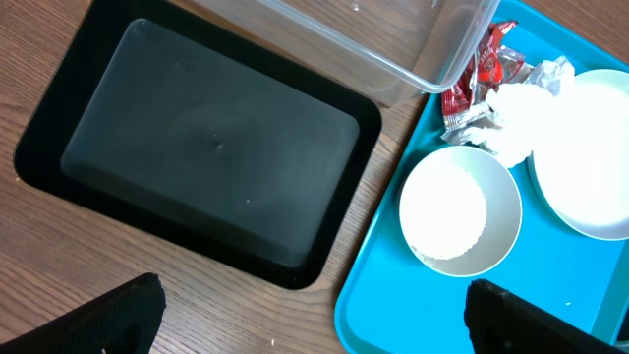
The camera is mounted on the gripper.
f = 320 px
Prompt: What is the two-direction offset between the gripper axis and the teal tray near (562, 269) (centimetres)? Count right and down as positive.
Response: (27.7, 17.5)

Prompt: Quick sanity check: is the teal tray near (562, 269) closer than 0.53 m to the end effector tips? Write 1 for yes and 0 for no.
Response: 1

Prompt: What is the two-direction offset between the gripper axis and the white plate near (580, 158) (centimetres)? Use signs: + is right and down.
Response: (30.2, 6.6)

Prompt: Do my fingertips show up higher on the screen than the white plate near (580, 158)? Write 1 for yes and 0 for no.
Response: 0

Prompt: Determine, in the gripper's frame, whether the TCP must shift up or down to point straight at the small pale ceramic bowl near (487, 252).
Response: down

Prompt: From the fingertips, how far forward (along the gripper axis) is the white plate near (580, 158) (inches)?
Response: 10.4

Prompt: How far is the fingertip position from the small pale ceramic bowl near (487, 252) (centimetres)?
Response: 27.6

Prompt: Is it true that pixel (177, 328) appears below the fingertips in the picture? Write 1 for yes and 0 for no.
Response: 1

